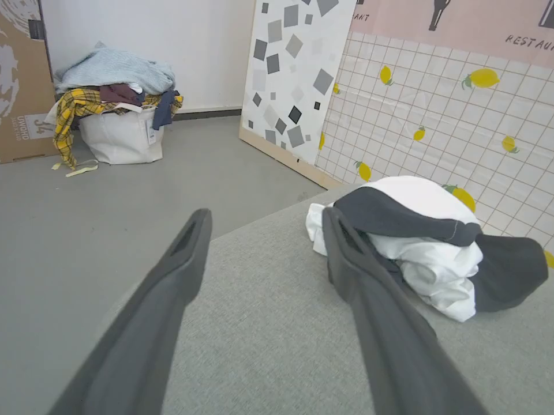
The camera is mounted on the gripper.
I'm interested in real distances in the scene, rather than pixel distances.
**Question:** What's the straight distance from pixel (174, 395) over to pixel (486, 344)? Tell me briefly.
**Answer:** Roughly 0.282 meters.

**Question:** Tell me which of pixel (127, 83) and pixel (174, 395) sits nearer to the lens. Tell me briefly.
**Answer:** Pixel (174, 395), it seems.

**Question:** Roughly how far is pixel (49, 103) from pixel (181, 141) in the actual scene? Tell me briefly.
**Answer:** Just about 0.632 meters.

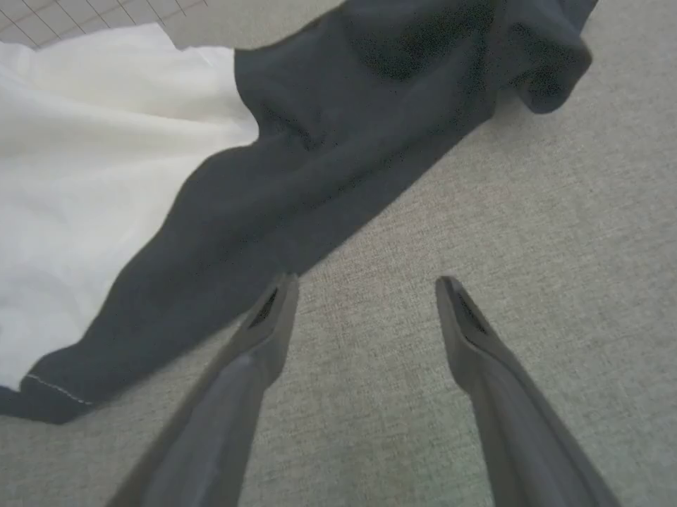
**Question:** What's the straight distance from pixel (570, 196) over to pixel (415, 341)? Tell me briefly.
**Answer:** Roughly 0.099 meters.

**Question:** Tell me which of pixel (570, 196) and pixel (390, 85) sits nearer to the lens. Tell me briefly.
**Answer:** Pixel (570, 196), it seems.

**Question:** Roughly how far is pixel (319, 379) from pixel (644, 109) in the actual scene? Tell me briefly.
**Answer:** Just about 0.205 meters.

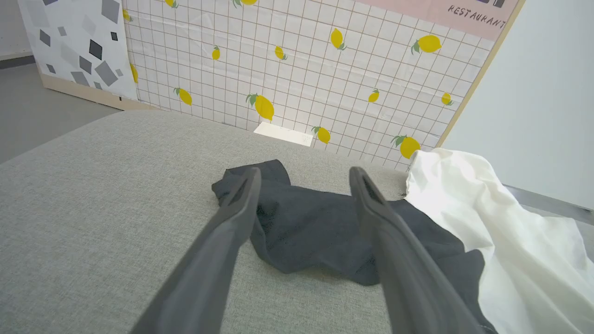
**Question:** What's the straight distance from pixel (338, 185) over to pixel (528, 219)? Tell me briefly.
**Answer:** Roughly 0.238 meters.

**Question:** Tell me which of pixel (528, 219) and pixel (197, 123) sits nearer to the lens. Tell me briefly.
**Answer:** Pixel (528, 219), it seems.

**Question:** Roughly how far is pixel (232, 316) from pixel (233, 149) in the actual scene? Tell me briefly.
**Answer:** Just about 0.238 meters.

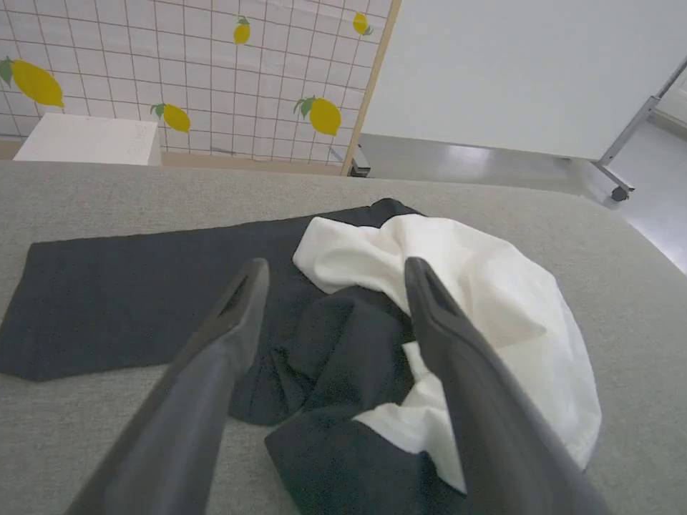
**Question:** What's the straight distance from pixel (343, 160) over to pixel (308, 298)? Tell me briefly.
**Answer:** Roughly 0.772 meters.

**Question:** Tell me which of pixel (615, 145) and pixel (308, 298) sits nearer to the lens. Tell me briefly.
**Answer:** Pixel (308, 298), it seems.

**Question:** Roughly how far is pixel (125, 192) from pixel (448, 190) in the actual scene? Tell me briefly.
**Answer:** Just about 0.359 meters.

